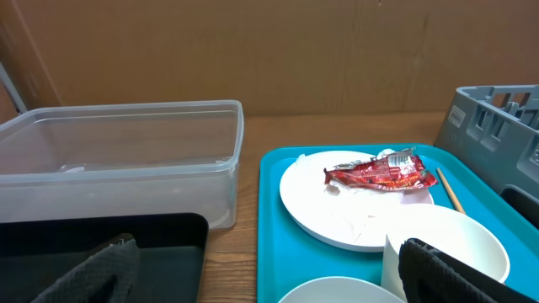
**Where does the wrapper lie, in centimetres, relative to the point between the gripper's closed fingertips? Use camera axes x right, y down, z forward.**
13.4, -0.9, 25.0

